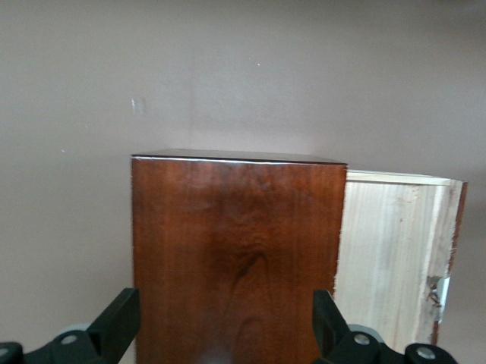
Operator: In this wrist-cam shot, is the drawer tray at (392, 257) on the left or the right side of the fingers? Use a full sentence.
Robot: The drawer tray at (392, 257) is positioned to the gripper's right.
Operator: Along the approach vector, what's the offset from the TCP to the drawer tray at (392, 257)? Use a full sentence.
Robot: The fingertips would draw even with the drawer tray at (392, 257) after a forward move of 30.0 cm.
